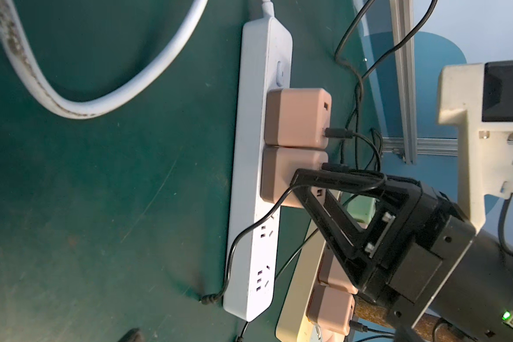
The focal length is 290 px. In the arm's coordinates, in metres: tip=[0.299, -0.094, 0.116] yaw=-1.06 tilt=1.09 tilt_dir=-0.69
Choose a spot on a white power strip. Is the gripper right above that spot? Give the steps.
White power strip: pixel (267, 39)
Going straight down, the gripper lands at: (89, 261)
Error right in the picture ≈ 0.117 m
Error up in the picture ≈ 0.118 m
Picture right, in the arm's axes = (cos(yaw), sin(yaw)) = (cos(-1.06), sin(-1.06)) = (0.489, -0.872)
Picture up, in the arm's axes = (-sin(yaw), cos(yaw)) = (0.872, 0.489)
Move = error right · picture right + error up · picture up = 0.117 · (0.489, -0.872) + 0.118 · (0.872, 0.489) = (0.160, -0.044) m
Goal = tip + move = (0.299, -0.094) + (0.160, -0.044) = (0.459, -0.138) m
Distance to move = √(0.160² + (-0.044)²) = 0.166 m
Lined up (within 0.02 m)? 0.166 ≥ 0.02, so no
